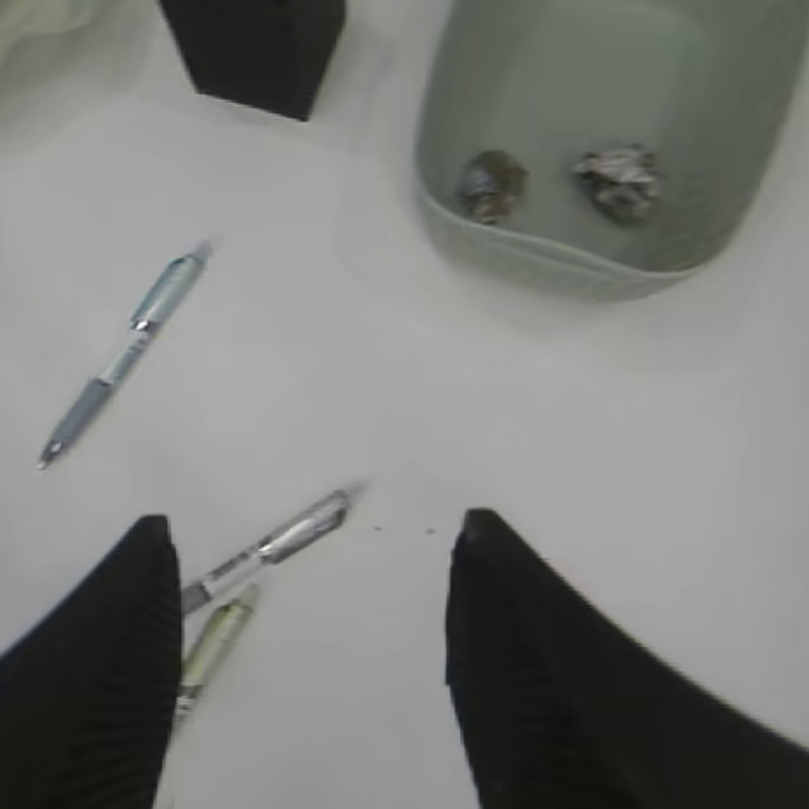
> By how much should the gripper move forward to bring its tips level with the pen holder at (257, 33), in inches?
Around 13.6 in forward.
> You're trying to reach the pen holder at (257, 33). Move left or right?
From what I can see, left.
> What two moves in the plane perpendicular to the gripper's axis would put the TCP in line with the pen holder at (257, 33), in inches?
Move the gripper 0.7 in left and 1.7 in up.
